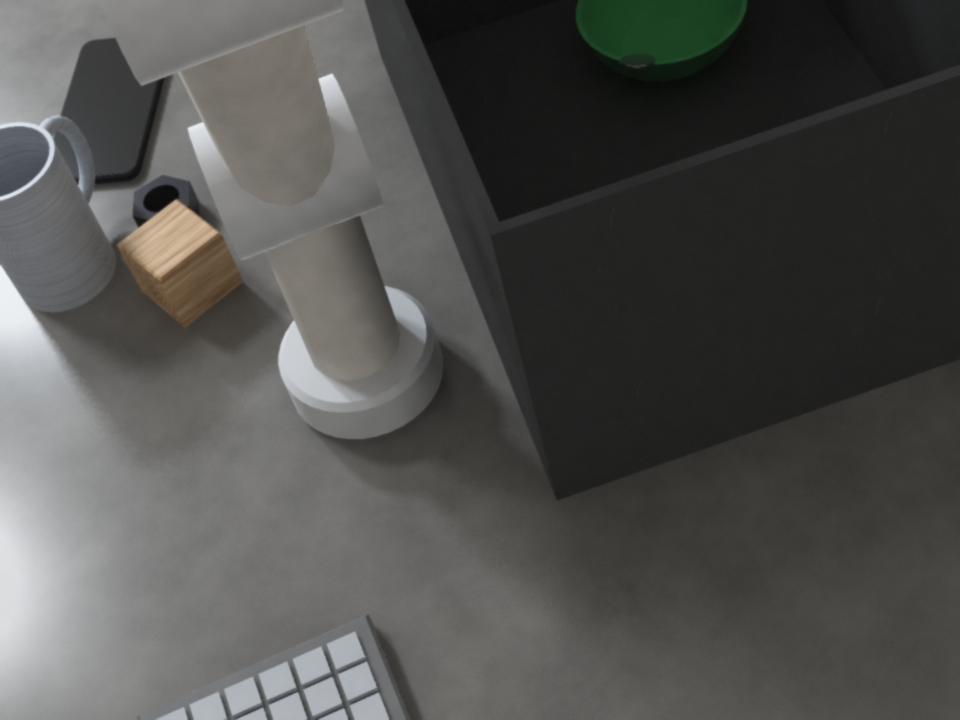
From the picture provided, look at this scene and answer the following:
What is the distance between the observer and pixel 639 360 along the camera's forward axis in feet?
2.50

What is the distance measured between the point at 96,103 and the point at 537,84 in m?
0.32

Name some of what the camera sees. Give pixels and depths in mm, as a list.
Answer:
- coin [637, 61]: 964 mm
- mug [50, 218]: 930 mm

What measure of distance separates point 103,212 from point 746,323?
483 mm

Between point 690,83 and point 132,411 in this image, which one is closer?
point 132,411

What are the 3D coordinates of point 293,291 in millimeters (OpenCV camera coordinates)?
(-99, -36, 808)

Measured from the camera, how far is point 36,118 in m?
1.11

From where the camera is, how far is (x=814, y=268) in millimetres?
746

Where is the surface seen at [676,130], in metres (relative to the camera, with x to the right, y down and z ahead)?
(0.127, -0.149, 0.985)

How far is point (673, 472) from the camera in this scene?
83.3cm

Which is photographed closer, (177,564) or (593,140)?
(177,564)

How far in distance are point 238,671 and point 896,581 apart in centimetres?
34.1

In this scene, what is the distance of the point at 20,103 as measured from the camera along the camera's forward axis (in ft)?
3.68

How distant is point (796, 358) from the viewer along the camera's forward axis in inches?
31.45

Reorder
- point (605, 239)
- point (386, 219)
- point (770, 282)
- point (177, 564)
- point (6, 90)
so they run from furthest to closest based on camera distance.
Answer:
point (6, 90) → point (386, 219) → point (177, 564) → point (770, 282) → point (605, 239)

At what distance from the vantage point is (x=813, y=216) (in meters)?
0.72

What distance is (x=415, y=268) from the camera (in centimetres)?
95.6

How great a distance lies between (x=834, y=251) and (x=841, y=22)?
330 mm
